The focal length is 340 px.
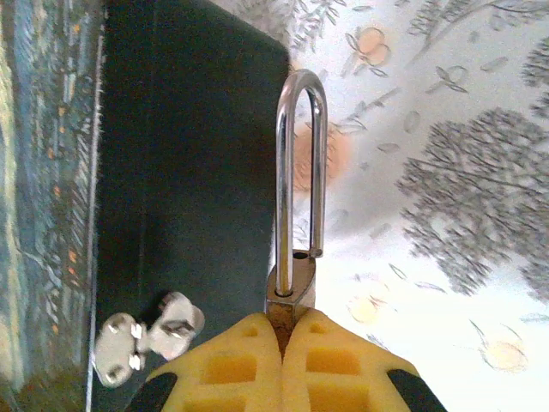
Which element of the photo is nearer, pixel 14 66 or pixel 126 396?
pixel 126 396

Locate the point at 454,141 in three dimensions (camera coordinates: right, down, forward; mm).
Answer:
(61, -22, 114)

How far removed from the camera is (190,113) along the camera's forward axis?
0.109 metres

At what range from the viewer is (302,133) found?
15.1 cm

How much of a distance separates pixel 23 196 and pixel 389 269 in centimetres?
14.4

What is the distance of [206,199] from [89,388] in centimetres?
6.6

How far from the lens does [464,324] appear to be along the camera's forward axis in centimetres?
11.3

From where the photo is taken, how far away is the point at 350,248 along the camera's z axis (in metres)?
0.139

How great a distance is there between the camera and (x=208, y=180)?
12.0cm

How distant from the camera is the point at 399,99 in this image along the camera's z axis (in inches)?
4.92

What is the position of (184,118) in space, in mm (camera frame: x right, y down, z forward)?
(-30, -28, 108)

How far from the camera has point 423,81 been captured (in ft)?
0.392

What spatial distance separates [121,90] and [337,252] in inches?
3.92

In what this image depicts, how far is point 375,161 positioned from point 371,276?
0.149ft

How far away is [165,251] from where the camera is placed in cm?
10.7

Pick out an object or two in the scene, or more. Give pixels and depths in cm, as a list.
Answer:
- tin (190, 172): 11.2 cm
- keys (144, 337): 10.1 cm
- padlock (289, 287): 9.1 cm
